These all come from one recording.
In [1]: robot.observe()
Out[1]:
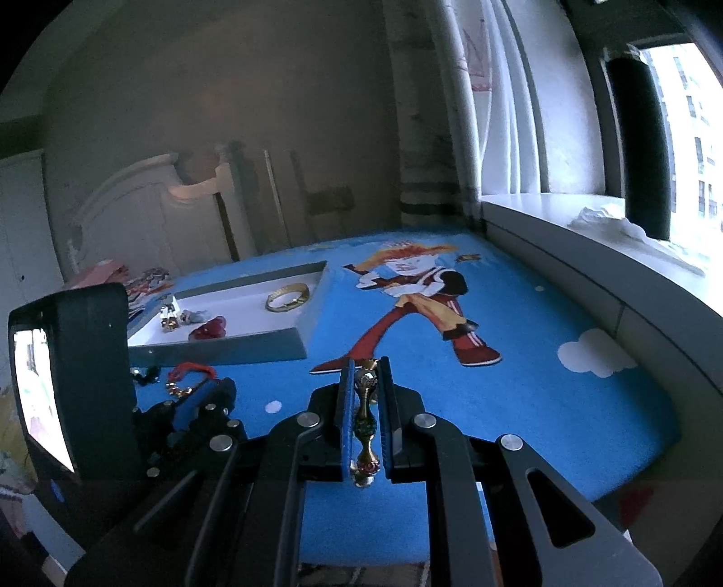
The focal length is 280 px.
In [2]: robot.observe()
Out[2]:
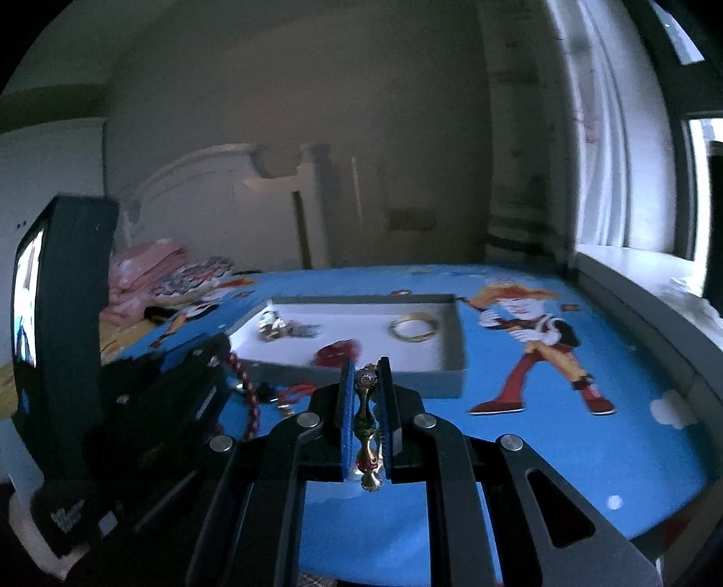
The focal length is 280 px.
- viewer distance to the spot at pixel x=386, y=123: 92 centimetres
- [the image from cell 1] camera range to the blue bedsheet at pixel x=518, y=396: 16 centimetres
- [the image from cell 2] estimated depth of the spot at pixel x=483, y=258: 102 centimetres
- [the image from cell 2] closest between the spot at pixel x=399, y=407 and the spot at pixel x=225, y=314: the spot at pixel x=399, y=407
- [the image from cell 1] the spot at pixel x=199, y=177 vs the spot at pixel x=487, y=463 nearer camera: the spot at pixel x=487, y=463
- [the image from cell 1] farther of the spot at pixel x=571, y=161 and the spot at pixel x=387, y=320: the spot at pixel x=571, y=161
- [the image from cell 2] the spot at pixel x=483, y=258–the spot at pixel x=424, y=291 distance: 67 centimetres
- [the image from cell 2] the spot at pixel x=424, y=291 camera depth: 48 centimetres
